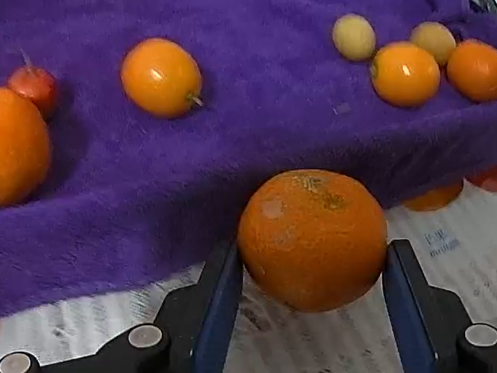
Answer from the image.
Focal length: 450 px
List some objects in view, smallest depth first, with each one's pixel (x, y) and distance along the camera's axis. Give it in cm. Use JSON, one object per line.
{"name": "small beige longan", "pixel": [352, 35], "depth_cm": 23.6}
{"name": "small beige longan", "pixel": [434, 38], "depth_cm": 25.2}

